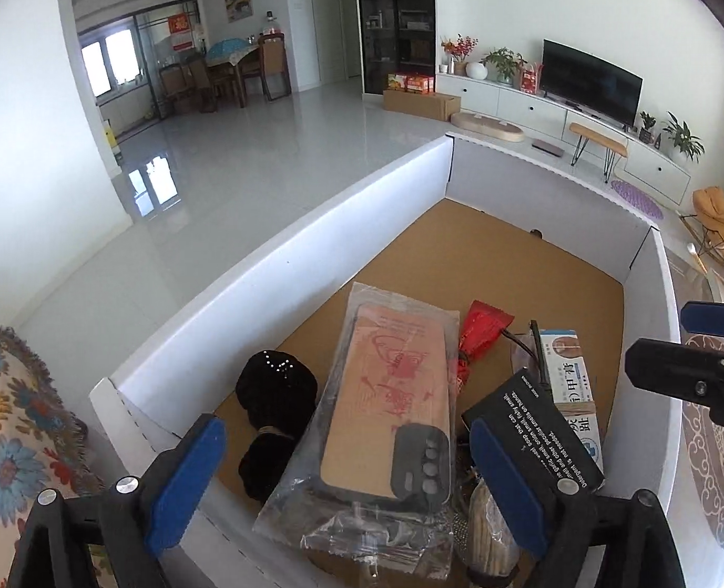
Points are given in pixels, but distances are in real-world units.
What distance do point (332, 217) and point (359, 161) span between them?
1.787 metres

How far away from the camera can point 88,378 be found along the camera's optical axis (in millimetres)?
818

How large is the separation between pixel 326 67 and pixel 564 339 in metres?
4.830

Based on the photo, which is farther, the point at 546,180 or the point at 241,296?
the point at 546,180

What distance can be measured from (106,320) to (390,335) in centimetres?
130.3

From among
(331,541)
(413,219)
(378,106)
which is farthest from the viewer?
(378,106)

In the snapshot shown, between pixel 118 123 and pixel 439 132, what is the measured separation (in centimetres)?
451.5

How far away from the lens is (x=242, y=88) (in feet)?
10.688

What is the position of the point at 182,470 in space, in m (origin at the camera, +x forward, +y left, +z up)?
(0.067, 0.048, -0.046)

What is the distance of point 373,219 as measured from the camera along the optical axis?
1.047ft

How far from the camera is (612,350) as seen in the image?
0.272 meters

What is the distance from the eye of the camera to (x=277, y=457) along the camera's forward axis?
18.5cm

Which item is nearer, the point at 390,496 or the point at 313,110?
the point at 390,496

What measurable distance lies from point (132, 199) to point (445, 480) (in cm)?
244.6

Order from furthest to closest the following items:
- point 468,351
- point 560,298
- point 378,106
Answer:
point 378,106 → point 560,298 → point 468,351

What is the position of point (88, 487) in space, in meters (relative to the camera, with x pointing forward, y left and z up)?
(0.374, 0.538, -0.365)

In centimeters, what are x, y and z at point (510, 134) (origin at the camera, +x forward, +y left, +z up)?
(215.1, -117.5, 128.9)

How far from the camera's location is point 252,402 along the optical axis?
20.6 cm

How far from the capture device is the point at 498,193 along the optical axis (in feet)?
1.331

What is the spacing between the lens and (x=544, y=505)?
2.18 inches

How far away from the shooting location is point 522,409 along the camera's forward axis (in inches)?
7.39

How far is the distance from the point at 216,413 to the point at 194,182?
2065 millimetres

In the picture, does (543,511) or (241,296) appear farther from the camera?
(241,296)
